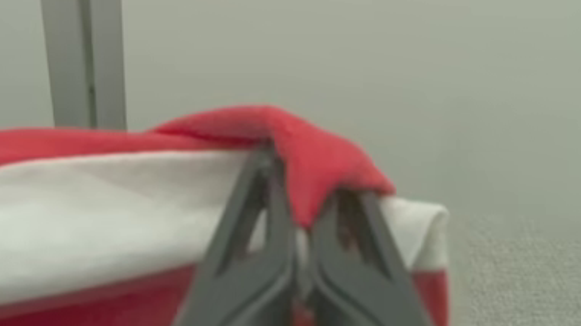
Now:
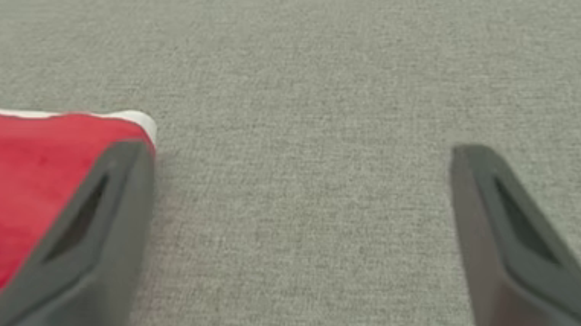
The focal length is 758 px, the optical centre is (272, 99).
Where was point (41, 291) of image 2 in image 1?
on the gripper
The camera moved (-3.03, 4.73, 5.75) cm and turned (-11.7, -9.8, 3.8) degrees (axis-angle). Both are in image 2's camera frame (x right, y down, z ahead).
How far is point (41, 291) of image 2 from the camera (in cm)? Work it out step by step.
In image 1: it moves with the camera, so can't triangulate
Depth ~ 8.1 cm
